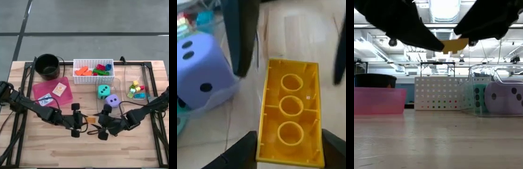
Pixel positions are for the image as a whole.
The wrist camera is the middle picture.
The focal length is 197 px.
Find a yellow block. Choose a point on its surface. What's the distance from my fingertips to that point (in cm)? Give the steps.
Where the fingertips would meet: pixel (287, 138), depth ≈ 11.0 cm
Yellow block: pixel (289, 111), depth ≈ 11.1 cm
Ahead = object depth - fingertip depth = 11.1 - 11.0 = 0.1 cm
Right of the fingertips ≈ 0.1 cm
Down from the fingertips ≈ -1.5 cm
Distance = √(ahead² + right² + down²) = √(0.1² + 0.1² + (-1.5)²) = 1.5 cm
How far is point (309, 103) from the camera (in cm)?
11.2
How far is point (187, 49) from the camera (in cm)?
26.8
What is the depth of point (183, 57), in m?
0.259
